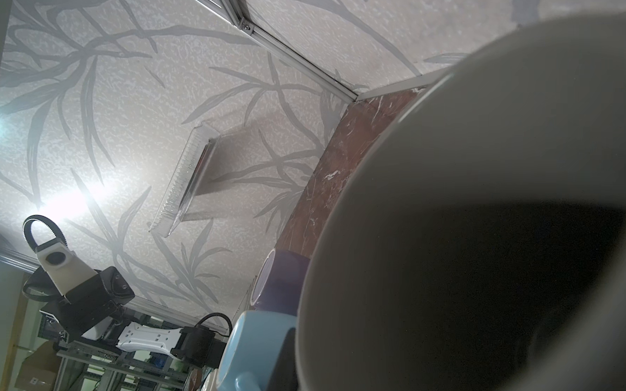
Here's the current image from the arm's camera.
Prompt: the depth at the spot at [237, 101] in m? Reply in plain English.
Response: The picture puts the spot at [237, 101] at a depth of 0.778 m.

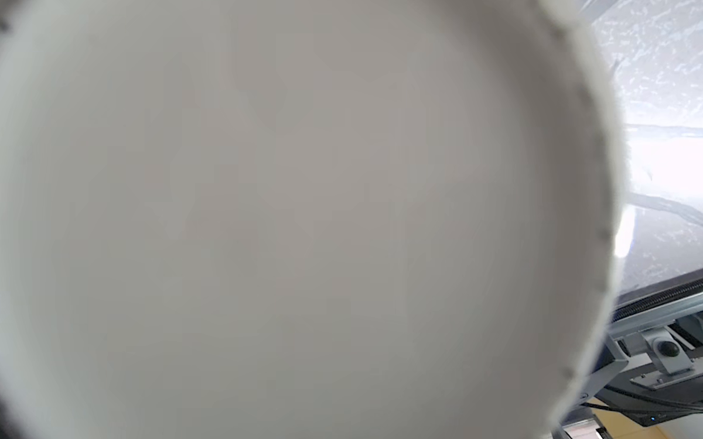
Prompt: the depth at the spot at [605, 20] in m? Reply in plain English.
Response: The picture puts the spot at [605, 20] at a depth of 0.661 m.

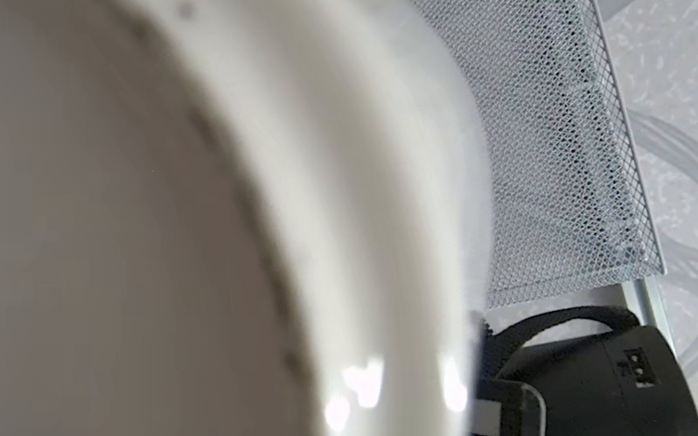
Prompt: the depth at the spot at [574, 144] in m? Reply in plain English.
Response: The picture puts the spot at [574, 144] at a depth of 0.698 m.

